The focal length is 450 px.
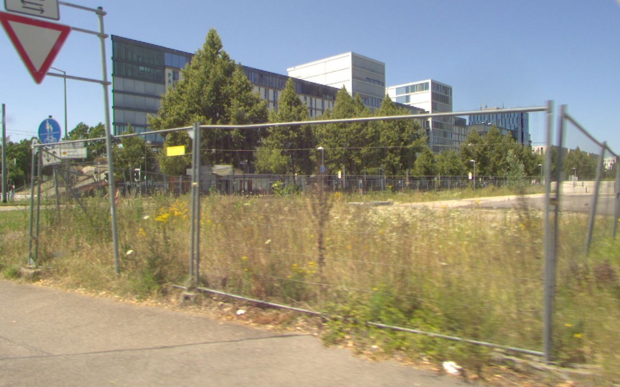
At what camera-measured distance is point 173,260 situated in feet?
18.8

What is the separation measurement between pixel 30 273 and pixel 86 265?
3.84 ft

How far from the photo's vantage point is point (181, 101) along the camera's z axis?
124 ft

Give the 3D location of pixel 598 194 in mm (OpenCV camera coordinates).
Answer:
(5560, 15, 9042)

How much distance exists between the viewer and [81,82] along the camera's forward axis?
18.9ft

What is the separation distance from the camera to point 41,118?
9364mm

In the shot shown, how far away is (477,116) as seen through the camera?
3.58 metres

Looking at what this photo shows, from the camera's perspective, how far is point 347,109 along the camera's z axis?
53.8m

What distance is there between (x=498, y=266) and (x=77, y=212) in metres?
7.05

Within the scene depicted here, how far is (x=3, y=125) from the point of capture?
38936 millimetres

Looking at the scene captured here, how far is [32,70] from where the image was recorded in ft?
17.4

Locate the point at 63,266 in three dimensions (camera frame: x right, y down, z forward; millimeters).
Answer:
(-3560, 1008, 6336)

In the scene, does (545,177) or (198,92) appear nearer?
(545,177)

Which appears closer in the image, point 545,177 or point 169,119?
point 545,177

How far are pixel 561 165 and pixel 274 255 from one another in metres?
3.41

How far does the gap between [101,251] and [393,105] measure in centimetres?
5922

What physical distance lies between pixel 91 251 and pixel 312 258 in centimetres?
366

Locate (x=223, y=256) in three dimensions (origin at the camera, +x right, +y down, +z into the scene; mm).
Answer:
(-930, 644, 4788)

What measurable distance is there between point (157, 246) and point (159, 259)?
510 mm

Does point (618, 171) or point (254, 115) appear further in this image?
point (254, 115)

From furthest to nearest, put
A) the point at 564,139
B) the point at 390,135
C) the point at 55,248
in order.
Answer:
the point at 390,135, the point at 55,248, the point at 564,139

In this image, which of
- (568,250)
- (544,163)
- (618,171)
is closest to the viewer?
(544,163)

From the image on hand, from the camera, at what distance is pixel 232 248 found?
5.03m
